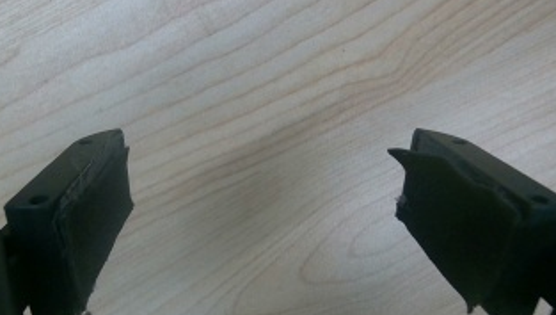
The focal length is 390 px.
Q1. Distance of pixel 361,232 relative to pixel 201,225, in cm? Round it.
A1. 6 cm.

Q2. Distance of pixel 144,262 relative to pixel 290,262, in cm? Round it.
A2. 6 cm.

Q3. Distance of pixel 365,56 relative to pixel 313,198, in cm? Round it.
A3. 6 cm.

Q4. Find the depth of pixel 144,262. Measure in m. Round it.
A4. 0.15 m.

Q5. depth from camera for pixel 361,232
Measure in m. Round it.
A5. 0.15 m.

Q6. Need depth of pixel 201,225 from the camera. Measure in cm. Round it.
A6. 15 cm.

